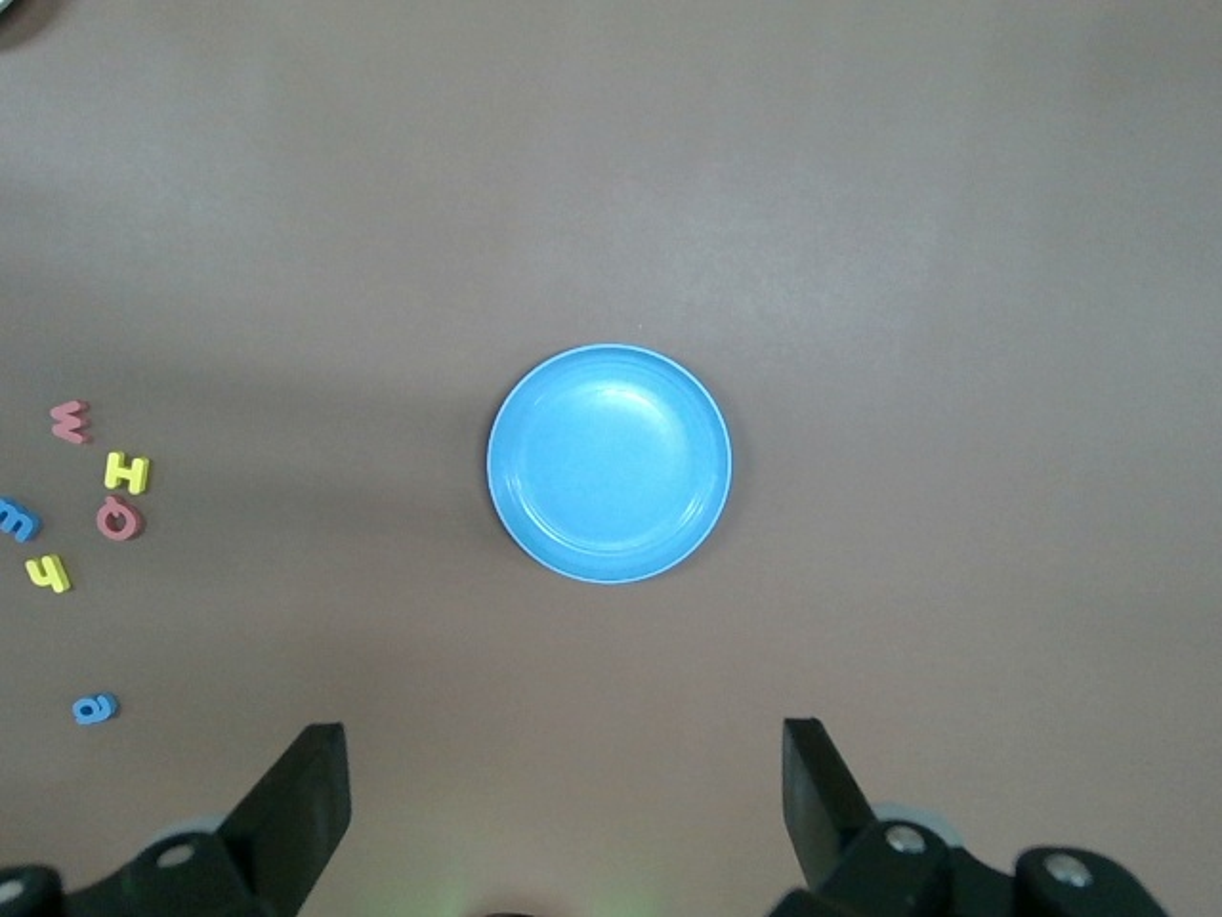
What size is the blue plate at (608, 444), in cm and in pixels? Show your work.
True size ≈ 19.7 cm
Edges: (487, 463), (730, 463)
Size in pixels = 730 − 487 = 243 px
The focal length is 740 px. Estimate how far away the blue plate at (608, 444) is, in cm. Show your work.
Depth = focal length × true size / size in pixels = 740 × 19.7 / 243 = 60.0 cm
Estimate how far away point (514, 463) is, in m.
0.610
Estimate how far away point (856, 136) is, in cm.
57.6
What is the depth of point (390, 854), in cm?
68.9
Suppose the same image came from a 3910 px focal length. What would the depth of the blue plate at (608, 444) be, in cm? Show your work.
Depth = focal length × true size / size in pixels = 3910 × 19.7 / 243 = 317.0 cm
